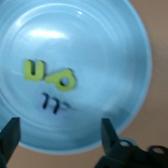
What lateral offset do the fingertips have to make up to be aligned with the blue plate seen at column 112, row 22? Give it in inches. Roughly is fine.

2 in to the right

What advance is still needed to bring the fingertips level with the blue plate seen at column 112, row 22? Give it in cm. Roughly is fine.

around 2 cm

